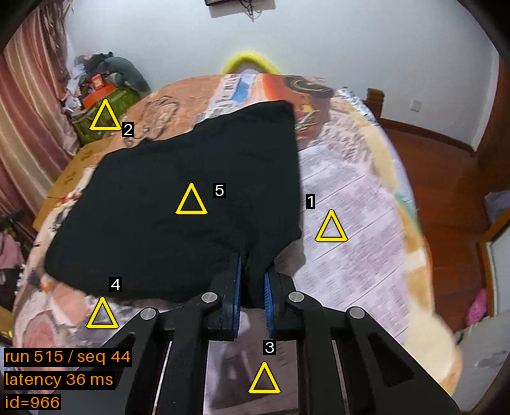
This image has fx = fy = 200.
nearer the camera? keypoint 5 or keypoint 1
keypoint 1
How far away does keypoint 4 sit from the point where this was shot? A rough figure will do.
15 cm
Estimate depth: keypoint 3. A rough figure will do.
11 cm
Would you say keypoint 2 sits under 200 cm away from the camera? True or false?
true
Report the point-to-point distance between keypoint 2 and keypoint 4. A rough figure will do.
155 cm
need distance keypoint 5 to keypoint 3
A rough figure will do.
17 cm
